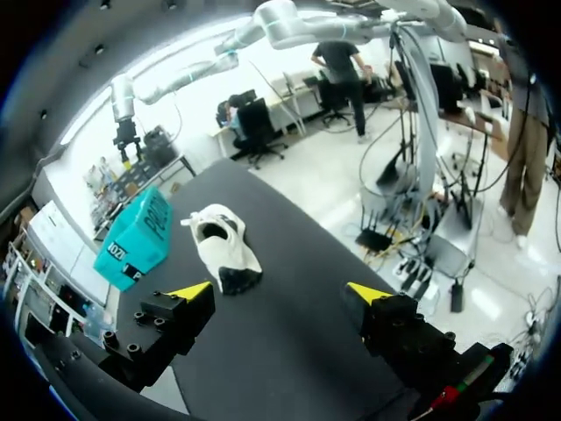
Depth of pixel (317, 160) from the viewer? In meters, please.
2.271 m.
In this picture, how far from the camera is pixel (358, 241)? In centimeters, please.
102.5 cm.
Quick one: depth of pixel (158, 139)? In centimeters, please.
216.6 cm.
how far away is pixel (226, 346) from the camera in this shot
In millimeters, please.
244 mm.
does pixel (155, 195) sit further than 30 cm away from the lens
Yes.
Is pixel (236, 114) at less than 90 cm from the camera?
No.
